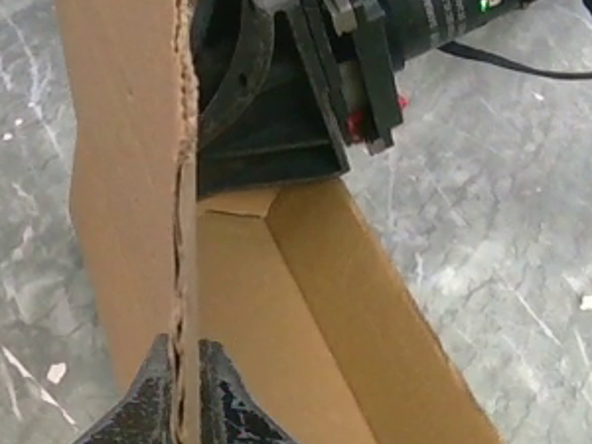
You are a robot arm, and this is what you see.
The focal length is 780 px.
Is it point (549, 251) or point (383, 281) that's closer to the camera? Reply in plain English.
Point (383, 281) is in front.
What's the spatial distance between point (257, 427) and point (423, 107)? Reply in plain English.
About 36.6 cm.
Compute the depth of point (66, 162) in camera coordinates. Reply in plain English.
Roughly 34.4 cm.
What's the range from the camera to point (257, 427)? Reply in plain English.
I'd estimate 9.8 cm.
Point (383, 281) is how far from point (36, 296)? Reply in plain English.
Around 13.6 cm.
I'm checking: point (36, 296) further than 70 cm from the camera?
no
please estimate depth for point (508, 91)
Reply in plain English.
Somewhere near 47.7 cm.
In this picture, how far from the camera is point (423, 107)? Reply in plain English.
It's about 44.5 cm away.
